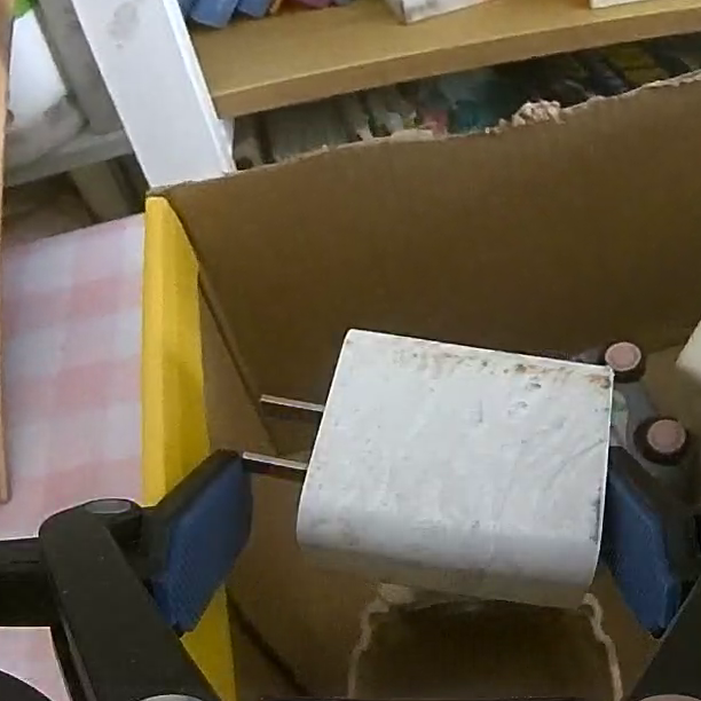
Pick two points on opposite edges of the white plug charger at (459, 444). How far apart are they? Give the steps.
Actual span ≈ 4.2 cm
Endpoints: (438, 594), (474, 349)
Span in the image = √((474 - 438)² + (594 - 349)²) = 248 px
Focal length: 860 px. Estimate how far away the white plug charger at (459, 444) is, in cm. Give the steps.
Distance = focal length × actual span / span in the image = 860 × 4.2 / 248 = 14.6 cm
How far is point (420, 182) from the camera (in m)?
0.220
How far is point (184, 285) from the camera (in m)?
0.200
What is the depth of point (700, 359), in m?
0.185
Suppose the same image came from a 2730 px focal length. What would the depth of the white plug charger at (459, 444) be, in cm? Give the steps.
Distance = focal length × actual span / span in the image = 2730 × 4.2 / 248 = 46.2 cm
